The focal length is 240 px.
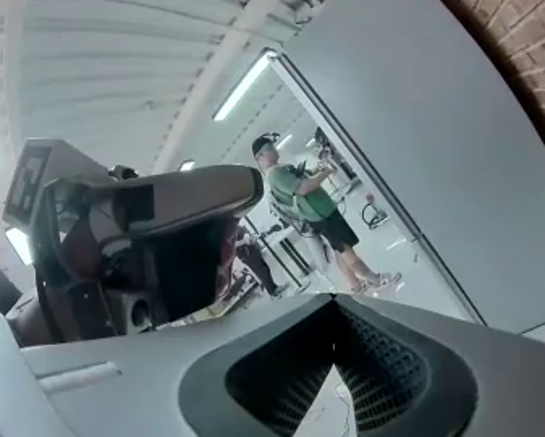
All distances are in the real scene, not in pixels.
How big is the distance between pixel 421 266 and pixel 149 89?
3.048 meters

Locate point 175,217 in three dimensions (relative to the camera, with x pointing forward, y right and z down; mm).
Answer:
(145, -56, 0)

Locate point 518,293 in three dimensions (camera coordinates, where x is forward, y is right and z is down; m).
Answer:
(0.611, 0.858, 0.327)

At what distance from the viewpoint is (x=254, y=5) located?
1.823 m

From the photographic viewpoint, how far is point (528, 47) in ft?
0.881

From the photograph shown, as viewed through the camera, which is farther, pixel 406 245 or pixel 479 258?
pixel 406 245

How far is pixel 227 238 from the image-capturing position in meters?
0.182

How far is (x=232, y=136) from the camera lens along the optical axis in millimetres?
4354

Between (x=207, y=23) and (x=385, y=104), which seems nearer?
(x=385, y=104)

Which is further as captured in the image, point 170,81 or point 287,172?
point 170,81

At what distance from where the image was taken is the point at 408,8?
0.459m

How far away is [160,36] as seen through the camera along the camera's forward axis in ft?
5.771

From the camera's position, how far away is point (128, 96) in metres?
2.200

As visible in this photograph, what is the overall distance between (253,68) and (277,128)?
86.24 inches

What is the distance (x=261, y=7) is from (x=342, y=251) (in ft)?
7.697

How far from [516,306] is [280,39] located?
132.91 inches

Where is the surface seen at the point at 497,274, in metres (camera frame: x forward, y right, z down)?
(0.633, 0.759, 0.235)

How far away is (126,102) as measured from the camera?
7.427 feet

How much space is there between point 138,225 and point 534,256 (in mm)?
1016

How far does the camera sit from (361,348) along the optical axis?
0.089m

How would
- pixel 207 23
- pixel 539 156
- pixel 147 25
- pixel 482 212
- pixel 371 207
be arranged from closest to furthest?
pixel 539 156 < pixel 482 212 < pixel 147 25 < pixel 207 23 < pixel 371 207

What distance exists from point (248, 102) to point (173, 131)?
1.277 m

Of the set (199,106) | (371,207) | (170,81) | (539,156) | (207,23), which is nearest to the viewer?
(539,156)
